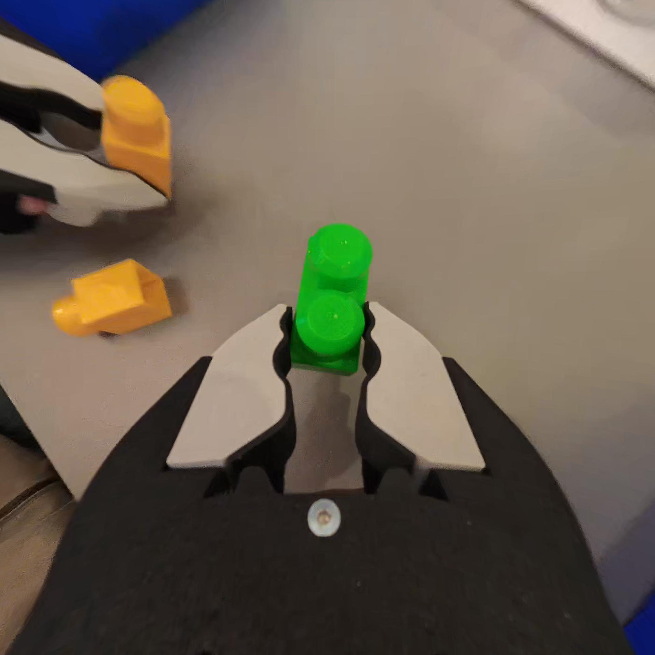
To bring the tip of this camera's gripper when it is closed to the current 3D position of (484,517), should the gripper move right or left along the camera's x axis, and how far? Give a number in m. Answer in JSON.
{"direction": "right", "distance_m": 0.031}

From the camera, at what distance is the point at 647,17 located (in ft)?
0.80

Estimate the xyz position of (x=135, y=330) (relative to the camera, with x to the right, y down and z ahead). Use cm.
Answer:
(-13.6, 0.2, 19.5)

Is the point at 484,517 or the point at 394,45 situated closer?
the point at 484,517

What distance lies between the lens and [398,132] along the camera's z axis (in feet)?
0.75

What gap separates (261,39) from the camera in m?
0.25

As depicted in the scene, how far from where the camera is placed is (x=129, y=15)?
0.740 ft

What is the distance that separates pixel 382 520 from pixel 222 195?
237 mm

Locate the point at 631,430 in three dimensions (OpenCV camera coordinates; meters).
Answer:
(0.194, 0.066, 0.176)

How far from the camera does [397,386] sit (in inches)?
3.21

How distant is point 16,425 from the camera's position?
1.096 feet

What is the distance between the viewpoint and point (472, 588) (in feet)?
0.14

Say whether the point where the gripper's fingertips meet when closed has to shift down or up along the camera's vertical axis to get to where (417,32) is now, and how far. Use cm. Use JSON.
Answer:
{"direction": "up", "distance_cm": 26.1}

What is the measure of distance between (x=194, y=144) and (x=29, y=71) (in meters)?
0.10

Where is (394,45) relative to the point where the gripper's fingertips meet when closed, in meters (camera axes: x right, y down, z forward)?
(0.061, -0.247, 0.106)

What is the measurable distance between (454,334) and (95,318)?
0.752ft

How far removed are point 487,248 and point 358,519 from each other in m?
0.21

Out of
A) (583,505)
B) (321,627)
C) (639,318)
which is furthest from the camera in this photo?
(639,318)

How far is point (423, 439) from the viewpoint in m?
0.07

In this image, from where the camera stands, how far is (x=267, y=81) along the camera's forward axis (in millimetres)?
242

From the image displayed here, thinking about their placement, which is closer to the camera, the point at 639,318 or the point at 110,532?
the point at 110,532

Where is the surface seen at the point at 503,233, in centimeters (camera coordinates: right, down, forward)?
(13.3, -7.1, 20.8)

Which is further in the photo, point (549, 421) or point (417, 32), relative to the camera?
point (417, 32)

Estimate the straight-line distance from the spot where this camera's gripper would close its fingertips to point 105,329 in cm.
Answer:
14.7

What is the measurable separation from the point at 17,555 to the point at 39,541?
1.3 centimetres

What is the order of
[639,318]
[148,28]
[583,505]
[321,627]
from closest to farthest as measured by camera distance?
[321,627] → [583,505] → [639,318] → [148,28]

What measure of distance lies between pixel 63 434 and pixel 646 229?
438 millimetres
